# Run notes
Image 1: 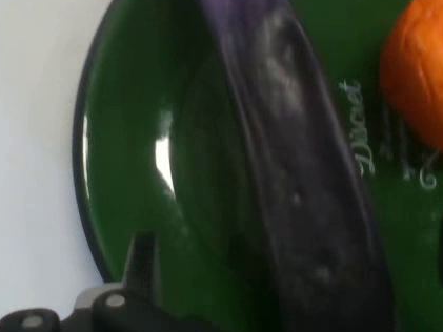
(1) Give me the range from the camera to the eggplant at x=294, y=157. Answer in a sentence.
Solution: The distance from the camera to the eggplant at x=294, y=157 is 217 millimetres.
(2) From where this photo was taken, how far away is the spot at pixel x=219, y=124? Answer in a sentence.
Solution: Relative to the camera, the spot at pixel x=219, y=124 sits at a depth of 263 millimetres.
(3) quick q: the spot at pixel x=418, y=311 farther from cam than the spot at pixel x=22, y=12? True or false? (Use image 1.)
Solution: False.
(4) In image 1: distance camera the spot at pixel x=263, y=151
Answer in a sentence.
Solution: Along the camera's viewing axis, the spot at pixel x=263, y=151 is 218 millimetres out.
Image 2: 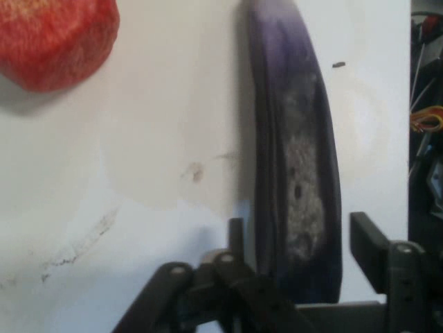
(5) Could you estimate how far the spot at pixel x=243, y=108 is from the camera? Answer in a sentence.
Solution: The camera is separated from the spot at pixel x=243, y=108 by 241 millimetres.
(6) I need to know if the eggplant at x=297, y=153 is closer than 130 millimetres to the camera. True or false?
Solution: False.
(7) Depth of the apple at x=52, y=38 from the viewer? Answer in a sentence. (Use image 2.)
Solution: The distance from the camera to the apple at x=52, y=38 is 172 millimetres.
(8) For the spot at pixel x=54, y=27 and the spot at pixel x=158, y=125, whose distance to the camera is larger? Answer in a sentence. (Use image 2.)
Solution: From the camera's viewpoint, the farther of the spot at pixel x=54, y=27 and the spot at pixel x=158, y=125 is the spot at pixel x=158, y=125.
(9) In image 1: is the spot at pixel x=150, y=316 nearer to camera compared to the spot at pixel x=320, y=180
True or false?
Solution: True.
